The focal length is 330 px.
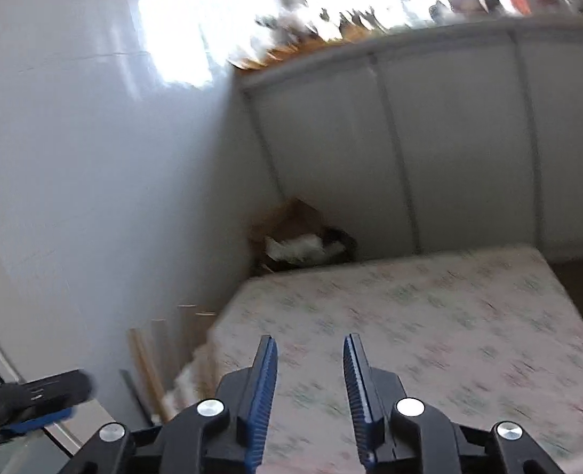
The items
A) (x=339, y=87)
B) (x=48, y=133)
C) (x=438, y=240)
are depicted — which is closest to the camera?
(x=48, y=133)

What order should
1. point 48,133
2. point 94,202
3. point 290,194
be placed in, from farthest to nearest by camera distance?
point 290,194 → point 94,202 → point 48,133

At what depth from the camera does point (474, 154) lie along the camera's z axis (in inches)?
30.88

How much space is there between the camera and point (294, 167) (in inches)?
40.01

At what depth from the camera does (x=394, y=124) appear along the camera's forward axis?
841mm

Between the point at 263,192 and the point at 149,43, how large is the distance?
55.1 centimetres

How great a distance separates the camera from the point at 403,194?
3.007ft

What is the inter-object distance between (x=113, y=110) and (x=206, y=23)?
481 millimetres

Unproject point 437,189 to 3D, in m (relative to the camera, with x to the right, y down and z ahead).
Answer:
(0.414, -0.143, 0.870)

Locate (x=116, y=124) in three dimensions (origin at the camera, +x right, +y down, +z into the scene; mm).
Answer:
(-337, -222, 543)

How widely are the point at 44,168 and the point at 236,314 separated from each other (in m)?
0.429

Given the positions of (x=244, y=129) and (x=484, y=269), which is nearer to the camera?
(x=484, y=269)

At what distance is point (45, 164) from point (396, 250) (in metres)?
0.950

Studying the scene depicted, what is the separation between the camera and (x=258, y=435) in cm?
6.9

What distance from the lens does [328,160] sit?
964 mm

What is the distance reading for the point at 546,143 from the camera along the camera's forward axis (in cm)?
67.6

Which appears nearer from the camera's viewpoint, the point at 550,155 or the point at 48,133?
the point at 48,133

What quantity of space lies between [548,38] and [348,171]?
2.393 feet

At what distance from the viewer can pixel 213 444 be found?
0.063m

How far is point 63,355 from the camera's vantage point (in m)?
0.396

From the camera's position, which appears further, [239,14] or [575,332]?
[239,14]

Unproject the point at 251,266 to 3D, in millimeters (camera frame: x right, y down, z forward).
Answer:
(-109, 78, 889)

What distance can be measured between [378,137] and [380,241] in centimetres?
32.4
